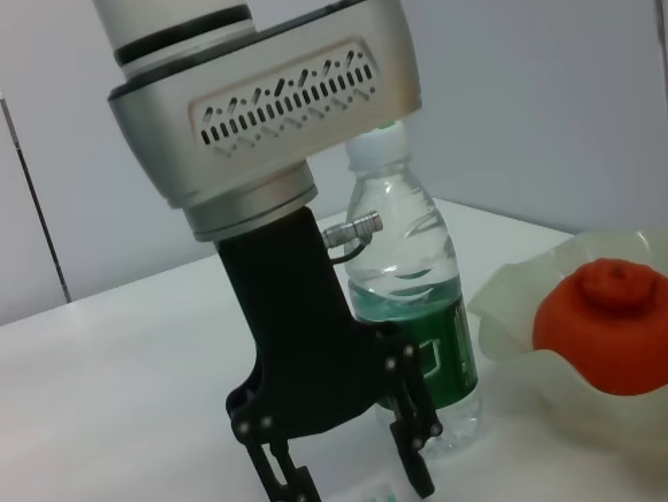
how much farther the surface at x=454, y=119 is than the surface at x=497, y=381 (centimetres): 33.5
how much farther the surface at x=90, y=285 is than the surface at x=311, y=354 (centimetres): 53.5
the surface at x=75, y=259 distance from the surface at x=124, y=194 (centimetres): 8.4
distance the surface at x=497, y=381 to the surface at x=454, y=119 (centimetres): 40.0
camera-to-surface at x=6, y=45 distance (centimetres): 78.7
